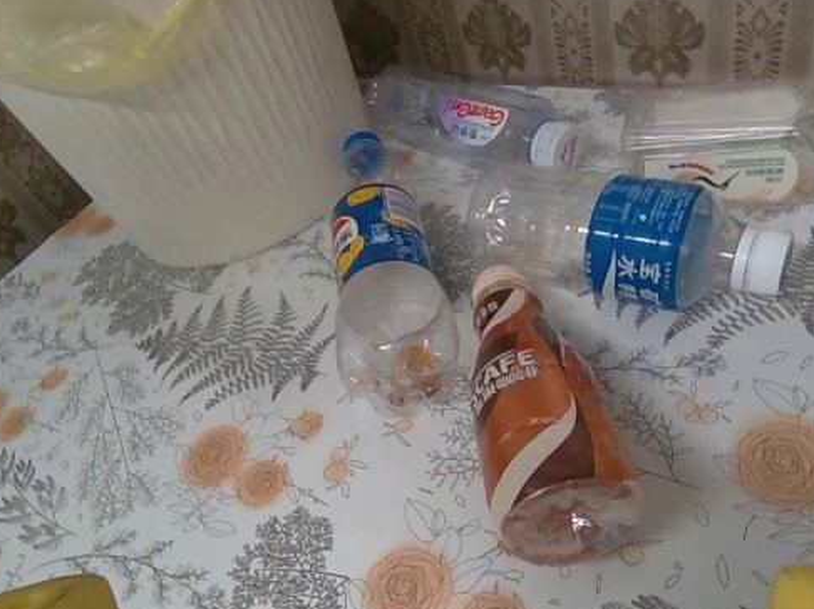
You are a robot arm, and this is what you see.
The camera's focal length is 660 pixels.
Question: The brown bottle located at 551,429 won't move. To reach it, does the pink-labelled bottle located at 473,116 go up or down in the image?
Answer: down

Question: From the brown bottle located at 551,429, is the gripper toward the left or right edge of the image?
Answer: left

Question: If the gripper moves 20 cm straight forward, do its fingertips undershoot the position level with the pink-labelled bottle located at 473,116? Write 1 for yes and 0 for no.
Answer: 1

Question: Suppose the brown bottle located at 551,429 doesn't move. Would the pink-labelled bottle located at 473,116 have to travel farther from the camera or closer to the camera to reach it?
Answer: closer

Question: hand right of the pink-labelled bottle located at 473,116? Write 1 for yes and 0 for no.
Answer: 0

